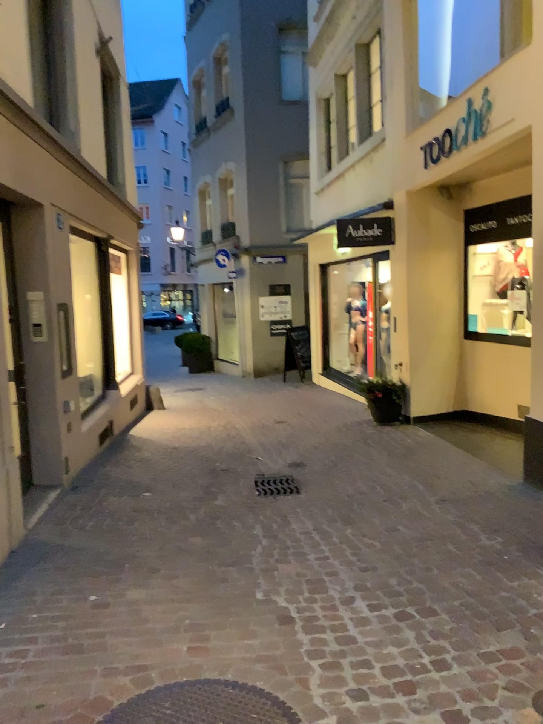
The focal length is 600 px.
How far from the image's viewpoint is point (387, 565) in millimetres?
3301

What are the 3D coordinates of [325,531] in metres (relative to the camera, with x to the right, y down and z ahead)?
(0.35, 1.15, 3.88)

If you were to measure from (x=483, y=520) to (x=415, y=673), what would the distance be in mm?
1784

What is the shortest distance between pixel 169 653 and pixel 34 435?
2169 mm

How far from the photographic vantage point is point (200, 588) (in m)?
3.08

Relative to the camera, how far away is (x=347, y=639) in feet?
8.41

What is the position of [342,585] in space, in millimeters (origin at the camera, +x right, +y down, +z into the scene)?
(370, 1190, 3088)

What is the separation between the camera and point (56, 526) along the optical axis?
4.00 meters

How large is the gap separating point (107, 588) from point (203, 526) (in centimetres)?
101

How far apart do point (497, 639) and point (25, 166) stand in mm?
4185

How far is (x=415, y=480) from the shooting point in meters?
4.73

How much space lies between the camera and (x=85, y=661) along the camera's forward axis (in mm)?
2420

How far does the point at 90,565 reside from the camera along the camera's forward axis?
3.38m

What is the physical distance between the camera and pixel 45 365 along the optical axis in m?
4.19

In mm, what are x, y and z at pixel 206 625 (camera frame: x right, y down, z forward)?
(-288, 1221, 2705)

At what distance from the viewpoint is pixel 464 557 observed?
336 cm
